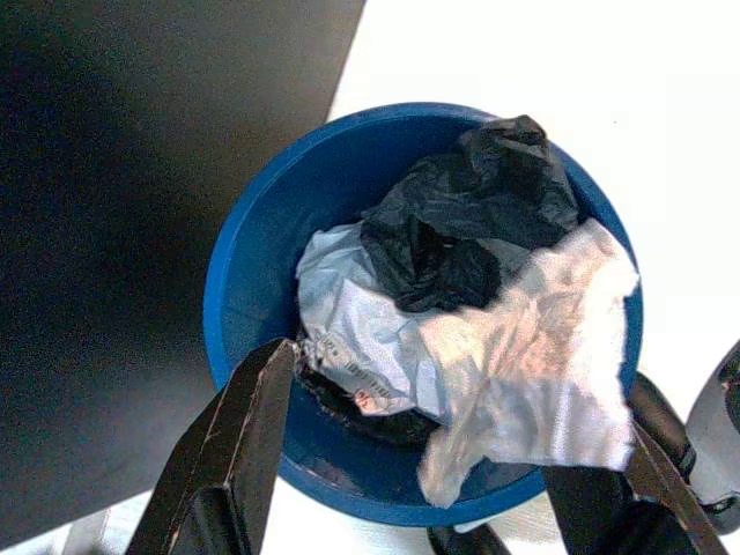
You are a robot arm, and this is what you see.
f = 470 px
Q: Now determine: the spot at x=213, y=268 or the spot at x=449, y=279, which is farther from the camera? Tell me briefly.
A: The spot at x=449, y=279 lies farther out.
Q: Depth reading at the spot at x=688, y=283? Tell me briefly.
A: 23.4 in or so.
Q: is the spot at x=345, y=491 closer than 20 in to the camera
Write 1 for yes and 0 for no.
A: 1
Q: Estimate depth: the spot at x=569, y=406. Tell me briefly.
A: Its depth is about 3.0 in.
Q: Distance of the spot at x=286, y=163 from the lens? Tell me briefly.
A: The camera is 13.6 in from the spot at x=286, y=163.
